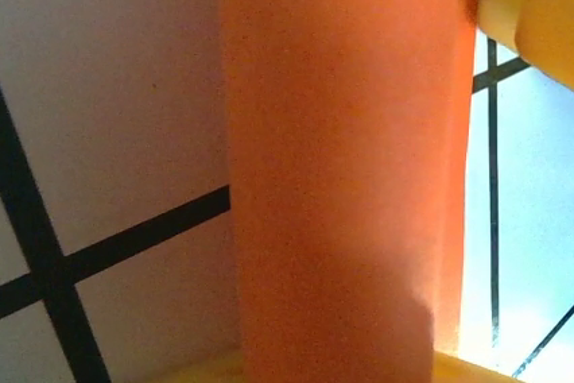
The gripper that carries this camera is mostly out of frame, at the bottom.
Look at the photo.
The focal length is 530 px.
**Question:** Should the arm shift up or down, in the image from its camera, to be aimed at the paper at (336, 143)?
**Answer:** up

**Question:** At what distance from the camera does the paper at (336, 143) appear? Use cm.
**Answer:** 4.7

